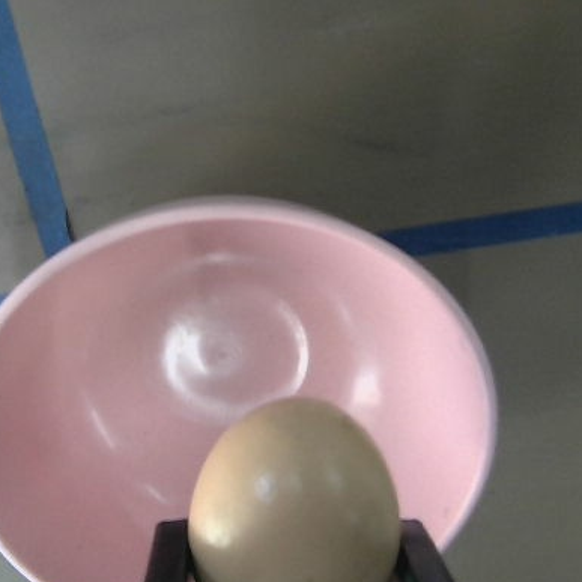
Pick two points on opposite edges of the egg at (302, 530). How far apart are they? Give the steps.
Real size ≈ 4.2 cm
Endpoints: (192, 548), (398, 515)
Apparent size = √((398 - 192)² + (548 - 515)²) = 209 px
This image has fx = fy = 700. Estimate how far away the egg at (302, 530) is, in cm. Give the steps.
Distance from the camera = focal length · real size / apparent size = 700 · 4.2 / 209 = 14.1 cm
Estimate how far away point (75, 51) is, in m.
0.18
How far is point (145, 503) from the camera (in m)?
0.22
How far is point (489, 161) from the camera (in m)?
0.20
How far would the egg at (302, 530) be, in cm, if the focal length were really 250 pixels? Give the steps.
Distance from the camera = focal length · real size / apparent size = 250 · 4.2 / 209 = 5.0 cm
